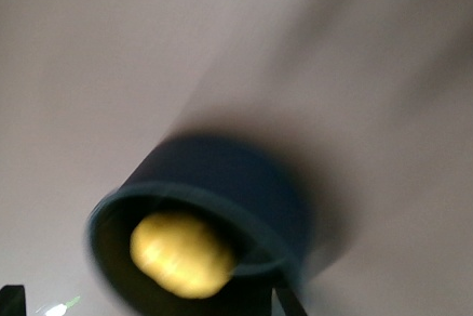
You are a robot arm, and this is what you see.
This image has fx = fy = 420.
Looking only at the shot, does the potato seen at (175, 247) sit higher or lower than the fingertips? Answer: higher
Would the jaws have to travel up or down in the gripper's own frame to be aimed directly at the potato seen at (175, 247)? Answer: down
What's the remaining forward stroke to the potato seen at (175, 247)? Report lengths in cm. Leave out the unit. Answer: 16.9
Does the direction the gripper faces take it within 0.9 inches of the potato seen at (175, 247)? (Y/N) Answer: N
